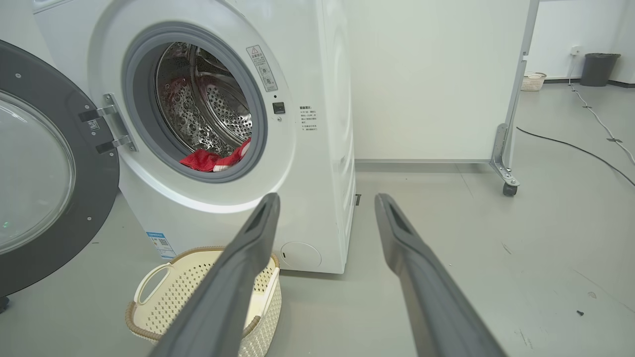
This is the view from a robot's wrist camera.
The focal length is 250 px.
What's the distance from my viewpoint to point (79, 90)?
Approx. 451 millimetres
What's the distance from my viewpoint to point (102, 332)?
Approx. 565 millimetres
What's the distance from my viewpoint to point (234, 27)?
Approx. 382 millimetres
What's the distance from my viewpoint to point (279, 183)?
Approx. 517 millimetres
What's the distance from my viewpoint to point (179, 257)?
Approx. 573 millimetres
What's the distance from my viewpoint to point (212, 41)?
Approx. 397 millimetres
